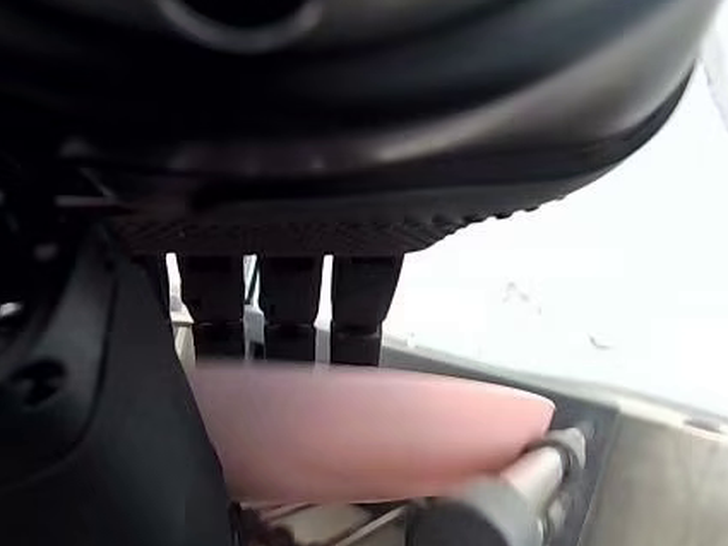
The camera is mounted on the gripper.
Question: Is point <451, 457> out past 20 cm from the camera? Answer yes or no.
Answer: No

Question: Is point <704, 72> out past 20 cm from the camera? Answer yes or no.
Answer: Yes

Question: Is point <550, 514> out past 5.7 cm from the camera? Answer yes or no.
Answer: Yes

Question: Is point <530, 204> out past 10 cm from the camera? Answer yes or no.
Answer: No

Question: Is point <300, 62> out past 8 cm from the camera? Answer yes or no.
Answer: No

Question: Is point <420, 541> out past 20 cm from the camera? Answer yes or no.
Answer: No

